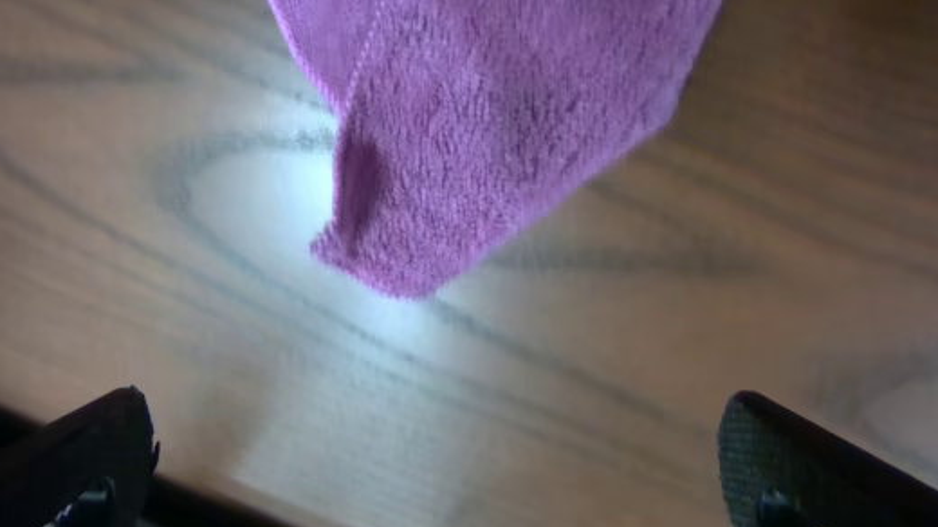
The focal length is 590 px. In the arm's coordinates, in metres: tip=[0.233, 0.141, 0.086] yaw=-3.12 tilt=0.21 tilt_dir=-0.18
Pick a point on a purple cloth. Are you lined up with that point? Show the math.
Purple cloth: pixel (495, 18)
Spot straight below the gripper: (486, 242)
Offset right in the picture ≈ 0.000 m
Offset up in the picture ≈ 0.059 m
Picture right, in the arm's axes = (cos(yaw), sin(yaw)) = (cos(-3.12), sin(-3.12)) = (-1.000, -0.022)
Picture up, in the arm's axes = (-sin(yaw), cos(yaw)) = (0.022, -1.000)
Move = offset right × picture right + offset up × picture up = 0.000 × (-1.000, -0.022) + 0.059 × (0.022, -1.000) = (0.001, -0.059) m
Target = tip + move = (0.233, 0.141) + (0.001, -0.059) = (0.234, 0.082) m
Distance to move = √(0.001² + (-0.059)²) = 0.059 m
Lined up (within 0.02 m)? 0.059 ≥ 0.02, so no
